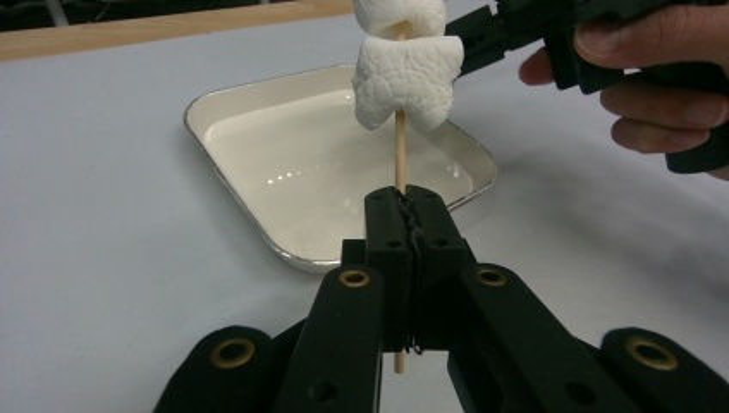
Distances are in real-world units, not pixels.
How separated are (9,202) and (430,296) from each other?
0.215 meters

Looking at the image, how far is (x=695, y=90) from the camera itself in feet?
0.533

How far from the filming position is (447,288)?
0.253 feet

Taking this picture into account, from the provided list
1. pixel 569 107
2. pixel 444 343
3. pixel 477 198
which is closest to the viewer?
pixel 444 343

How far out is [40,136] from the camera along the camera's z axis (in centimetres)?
21.5

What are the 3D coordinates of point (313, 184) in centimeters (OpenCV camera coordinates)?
(-3.0, -1.3, 21.8)

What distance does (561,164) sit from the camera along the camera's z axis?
27.2 centimetres

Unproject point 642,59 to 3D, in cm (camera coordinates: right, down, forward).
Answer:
(11.2, -6.0, 14.9)

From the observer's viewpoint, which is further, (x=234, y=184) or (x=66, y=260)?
(x=234, y=184)

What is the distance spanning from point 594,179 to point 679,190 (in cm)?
6.9

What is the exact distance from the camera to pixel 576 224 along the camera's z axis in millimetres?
230

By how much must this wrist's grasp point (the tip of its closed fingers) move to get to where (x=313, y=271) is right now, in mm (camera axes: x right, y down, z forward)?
(-33, 22, 57)

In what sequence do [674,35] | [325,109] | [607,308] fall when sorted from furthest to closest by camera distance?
1. [325,109]
2. [607,308]
3. [674,35]

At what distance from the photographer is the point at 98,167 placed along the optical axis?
0.673 ft

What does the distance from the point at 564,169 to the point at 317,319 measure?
261 millimetres

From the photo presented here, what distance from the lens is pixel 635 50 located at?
0.481ft

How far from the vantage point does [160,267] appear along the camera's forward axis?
0.169m

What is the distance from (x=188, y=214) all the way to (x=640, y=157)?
330 mm

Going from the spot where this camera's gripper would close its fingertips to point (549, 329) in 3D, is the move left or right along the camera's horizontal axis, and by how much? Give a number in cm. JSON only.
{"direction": "right", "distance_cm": 1.9}

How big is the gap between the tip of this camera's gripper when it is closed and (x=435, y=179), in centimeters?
13.0

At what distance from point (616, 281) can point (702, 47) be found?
120 mm

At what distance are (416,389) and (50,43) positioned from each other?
395 mm

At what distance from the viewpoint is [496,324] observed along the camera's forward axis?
59 mm

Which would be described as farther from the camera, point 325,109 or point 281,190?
point 325,109

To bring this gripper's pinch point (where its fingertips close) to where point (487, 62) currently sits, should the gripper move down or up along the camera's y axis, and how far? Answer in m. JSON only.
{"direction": "up", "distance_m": 0.074}

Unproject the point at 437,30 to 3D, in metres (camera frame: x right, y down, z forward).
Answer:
(0.023, -0.057, 0.120)
